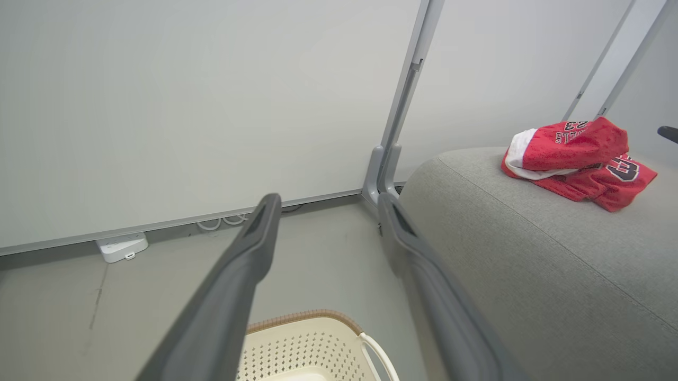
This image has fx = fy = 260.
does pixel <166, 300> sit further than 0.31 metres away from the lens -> Yes.
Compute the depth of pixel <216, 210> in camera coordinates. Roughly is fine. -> The camera is 0.67 metres from pixel <216, 210>.
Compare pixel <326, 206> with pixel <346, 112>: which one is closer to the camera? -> Closer: pixel <346, 112>
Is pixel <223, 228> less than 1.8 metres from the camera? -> Yes.
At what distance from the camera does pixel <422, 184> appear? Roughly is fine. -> Approximately 0.58 metres.
